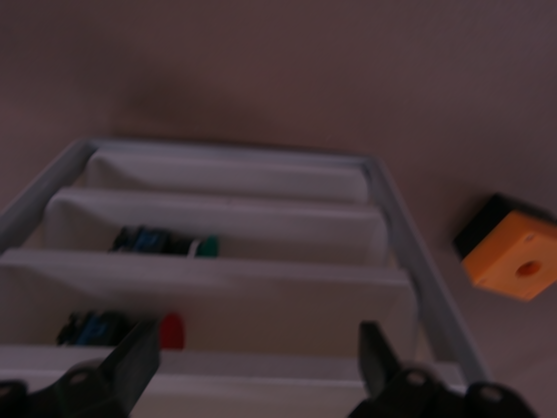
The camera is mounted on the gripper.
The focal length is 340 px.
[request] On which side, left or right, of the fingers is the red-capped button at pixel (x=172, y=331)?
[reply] Left.
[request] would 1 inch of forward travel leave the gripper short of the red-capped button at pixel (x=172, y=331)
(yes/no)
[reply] Yes.
